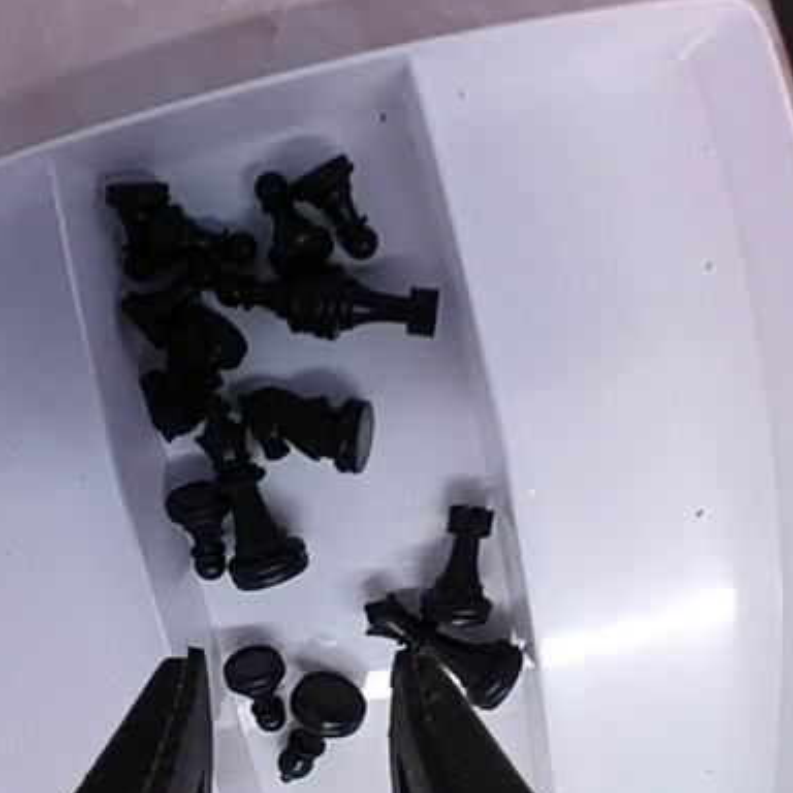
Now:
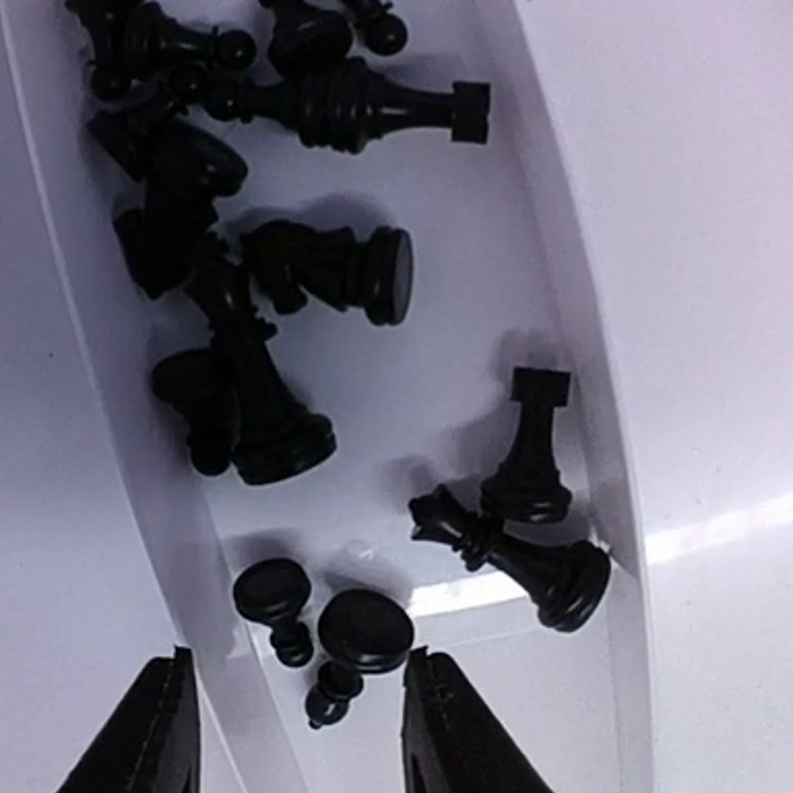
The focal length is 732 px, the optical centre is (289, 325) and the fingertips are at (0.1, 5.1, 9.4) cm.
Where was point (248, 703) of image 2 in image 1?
[232, 762]
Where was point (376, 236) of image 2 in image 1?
[346, 405]
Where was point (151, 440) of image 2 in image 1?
[165, 553]
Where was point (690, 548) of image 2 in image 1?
[594, 647]
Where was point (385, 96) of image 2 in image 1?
[356, 297]
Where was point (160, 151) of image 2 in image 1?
[179, 330]
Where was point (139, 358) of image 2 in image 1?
[156, 488]
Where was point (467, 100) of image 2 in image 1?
[419, 303]
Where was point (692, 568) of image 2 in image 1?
[597, 663]
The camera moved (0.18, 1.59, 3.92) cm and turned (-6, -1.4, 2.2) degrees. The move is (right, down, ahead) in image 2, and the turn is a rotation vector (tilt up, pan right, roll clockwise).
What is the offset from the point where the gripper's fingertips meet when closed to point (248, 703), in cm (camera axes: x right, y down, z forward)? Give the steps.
In image 1: (232, 762)
Lens distortion: too large to triangulate
Depth by eye: about 13.9 cm
Right of the camera: about -0.9 cm
Down from the camera: about 7.9 cm
Offset = (right, down, depth) - fingertips = (-0.9, 7.9, 13.9) - (0.1, 5.1, 9.4) = (-1.0, 2.8, 4.5) cm
Between the fingers? no
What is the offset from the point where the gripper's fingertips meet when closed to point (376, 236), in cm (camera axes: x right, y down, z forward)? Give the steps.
In image 1: (346, 405)
Lens distortion: small
Without the rotation = (346, 405) rotated by (6, 1.4, -2.2) degrees = (365, 326)
Shift in y = 326 - 236 = 90 px
Pixels from centre = 326 - 325 = 1 px
Depth = (focal length * move down - pixels from centre * move ahead) / shift = (732 * 1.59 - 1 * 3.92) / 90 = (1163.88 - 3.92) / 90 = 1159.96 / 90 = 12.9 cm
Right of the camera = (x - centre x) * depth / focal length = (376 - 289) * 12.9 / 732 = 1.5 cm
Down from the camera = (y - centre y) * depth / focal length = (236 - 325) * 12.9 / 732 = -1.6 cm
Offset = (right, down, depth) - fingertips = (1.5, -1.6, 12.9) - (0.1, 5.1, 9.4) = (1.4, -6.7, 3.5) cm
Between the fingers? no
